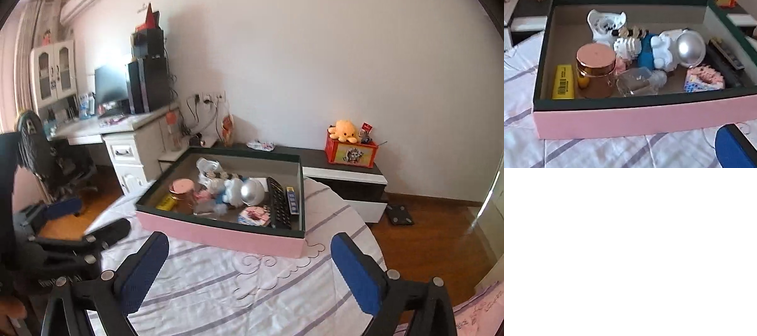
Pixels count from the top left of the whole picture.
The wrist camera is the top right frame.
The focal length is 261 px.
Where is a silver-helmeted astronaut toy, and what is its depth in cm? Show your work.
Location: (690, 48)
Edge pixels: (652, 54), (705, 44)
Apparent span = sqrt((705 - 652)^2 + (54 - 44)^2) = 54 px
Real span: about 7.2 cm
Depth = focal length * real span / apparent span = 261 * 7.2 / 54 = 34.8 cm
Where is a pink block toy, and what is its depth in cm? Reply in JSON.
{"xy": [705, 79], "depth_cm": 31.6}
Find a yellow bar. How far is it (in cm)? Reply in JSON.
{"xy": [563, 83], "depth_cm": 31.5}
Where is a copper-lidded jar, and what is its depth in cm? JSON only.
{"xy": [596, 65], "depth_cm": 28.4}
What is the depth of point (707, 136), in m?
0.270
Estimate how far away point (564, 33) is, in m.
0.425
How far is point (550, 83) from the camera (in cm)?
31.6
